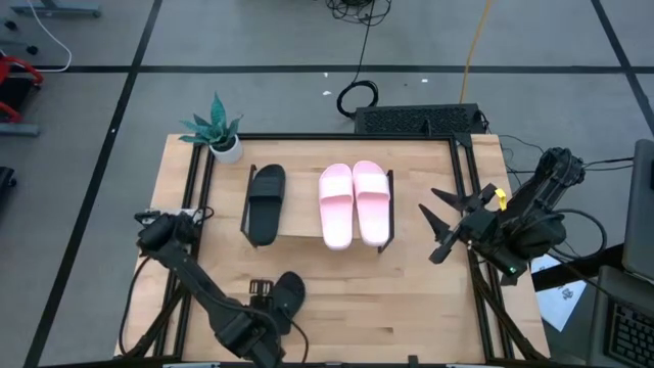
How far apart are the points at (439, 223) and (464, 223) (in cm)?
4.3
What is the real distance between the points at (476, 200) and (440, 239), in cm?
9.9
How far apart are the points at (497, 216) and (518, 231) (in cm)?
5.8
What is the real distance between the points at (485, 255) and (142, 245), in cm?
65.6
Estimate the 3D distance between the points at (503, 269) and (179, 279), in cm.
58.4
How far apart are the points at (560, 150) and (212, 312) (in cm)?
80.4
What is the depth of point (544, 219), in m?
0.522
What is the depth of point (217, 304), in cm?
59.9
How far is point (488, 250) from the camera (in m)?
0.568
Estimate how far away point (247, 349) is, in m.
0.618
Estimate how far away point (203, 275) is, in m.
0.609
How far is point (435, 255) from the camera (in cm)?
57.5
